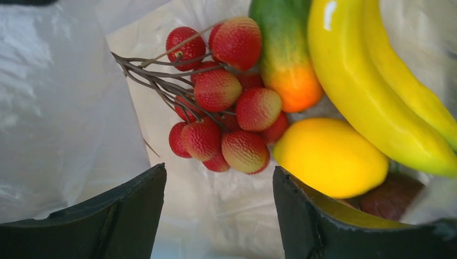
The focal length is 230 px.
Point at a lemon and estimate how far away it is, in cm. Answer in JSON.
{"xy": [323, 151], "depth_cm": 18.4}
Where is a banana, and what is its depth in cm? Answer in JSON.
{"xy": [368, 103], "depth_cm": 15.9}
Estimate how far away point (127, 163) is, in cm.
32.5
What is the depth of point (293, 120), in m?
0.215
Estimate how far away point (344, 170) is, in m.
0.179
